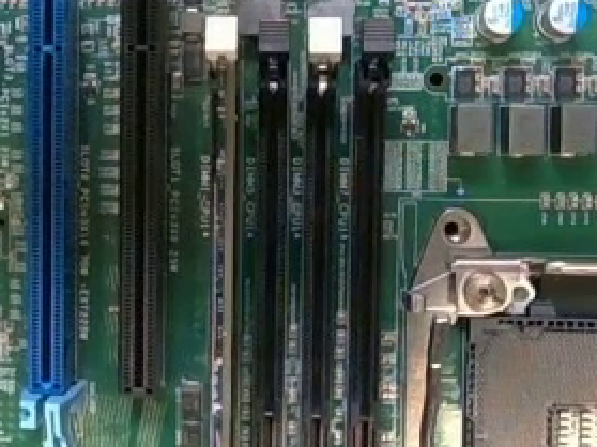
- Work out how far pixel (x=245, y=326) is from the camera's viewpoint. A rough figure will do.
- It's about 19 cm away.
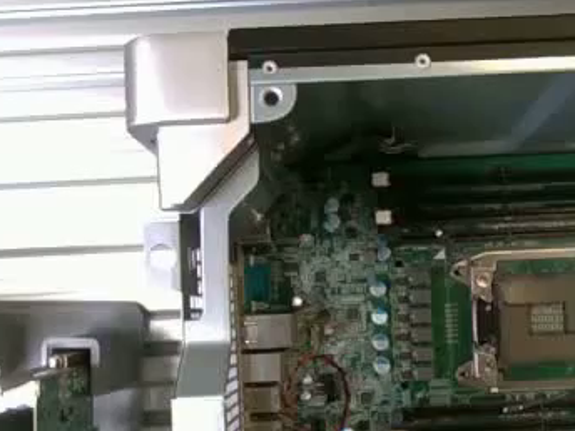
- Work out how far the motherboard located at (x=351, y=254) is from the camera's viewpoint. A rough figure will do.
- It's about 36 cm away.
